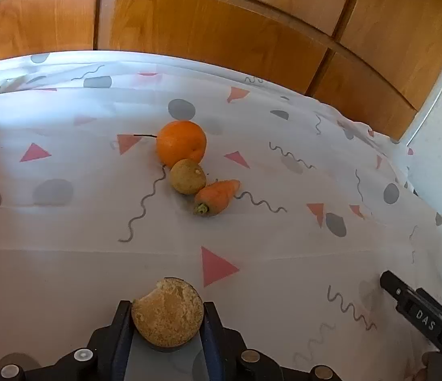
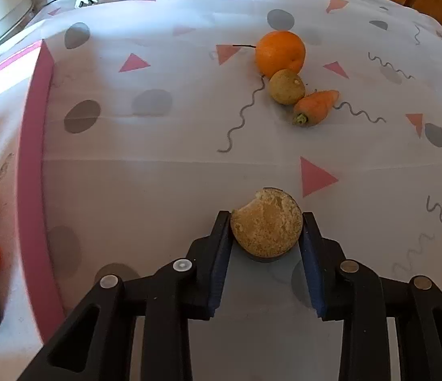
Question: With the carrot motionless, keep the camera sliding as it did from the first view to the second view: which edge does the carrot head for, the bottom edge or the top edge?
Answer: The top edge.

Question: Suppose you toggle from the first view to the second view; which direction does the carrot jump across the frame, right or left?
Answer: Right.

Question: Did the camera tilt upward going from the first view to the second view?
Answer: No.

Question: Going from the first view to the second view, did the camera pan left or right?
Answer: Left.

